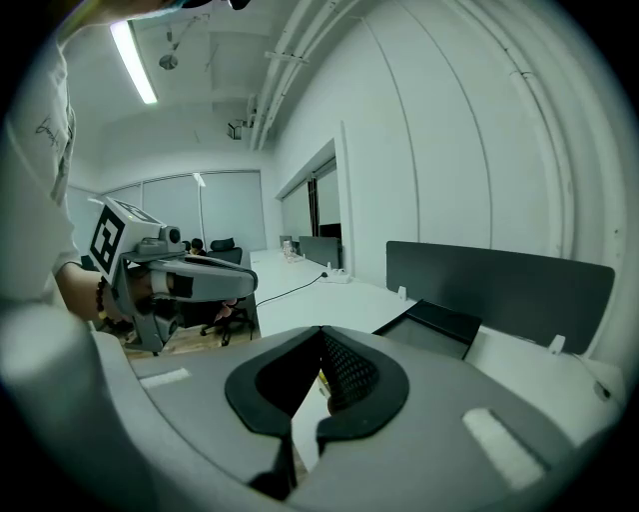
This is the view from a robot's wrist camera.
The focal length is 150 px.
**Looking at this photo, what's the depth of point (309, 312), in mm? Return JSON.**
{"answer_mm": 593}

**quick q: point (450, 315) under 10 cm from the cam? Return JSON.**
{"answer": false}

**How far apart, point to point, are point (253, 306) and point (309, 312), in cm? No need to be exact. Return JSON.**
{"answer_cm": 193}

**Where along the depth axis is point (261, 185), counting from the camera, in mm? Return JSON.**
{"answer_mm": 2771}

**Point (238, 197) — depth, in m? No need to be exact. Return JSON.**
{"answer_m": 2.61}

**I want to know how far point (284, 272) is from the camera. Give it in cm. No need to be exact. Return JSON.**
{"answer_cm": 120}

